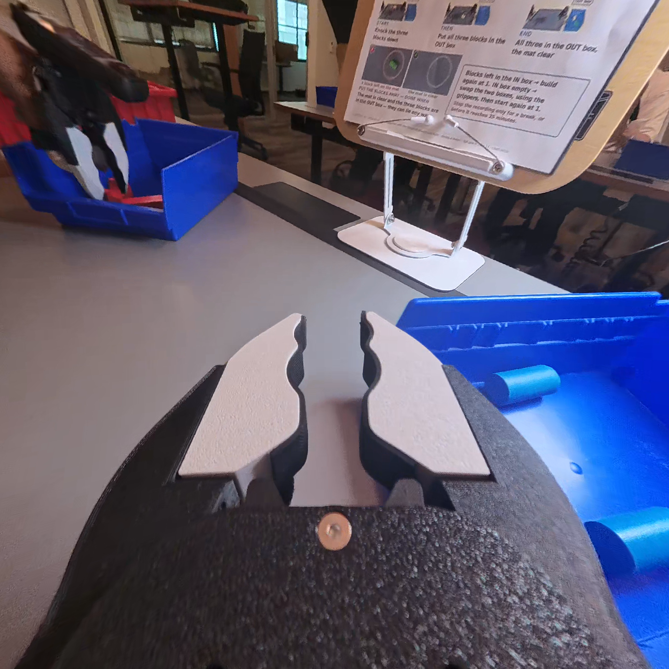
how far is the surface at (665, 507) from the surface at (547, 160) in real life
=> 12.6 inches
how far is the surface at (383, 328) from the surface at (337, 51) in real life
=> 93.6 inches
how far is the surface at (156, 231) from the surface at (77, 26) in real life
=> 272.3 inches
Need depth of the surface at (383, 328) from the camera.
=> 4.5 inches
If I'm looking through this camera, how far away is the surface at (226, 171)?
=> 21.3 inches
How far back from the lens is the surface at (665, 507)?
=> 7.9 inches
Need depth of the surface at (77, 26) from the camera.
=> 166.7 inches
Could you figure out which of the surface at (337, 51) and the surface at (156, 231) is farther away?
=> the surface at (337, 51)
